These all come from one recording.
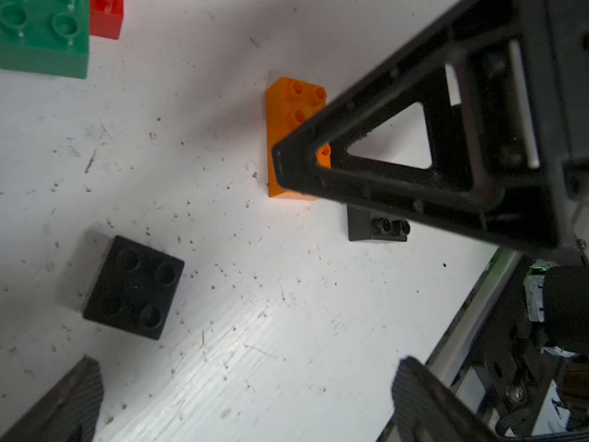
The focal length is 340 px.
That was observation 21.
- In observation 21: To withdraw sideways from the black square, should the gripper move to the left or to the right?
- Right.
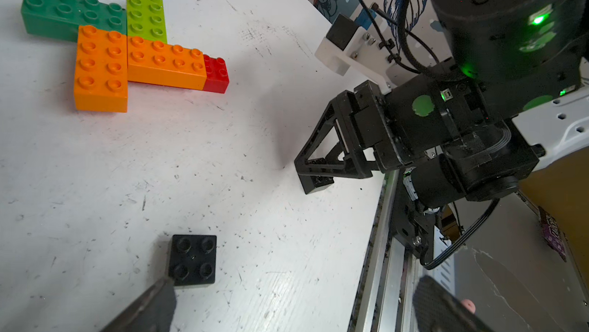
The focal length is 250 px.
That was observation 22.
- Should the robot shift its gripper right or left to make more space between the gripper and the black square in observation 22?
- Right.
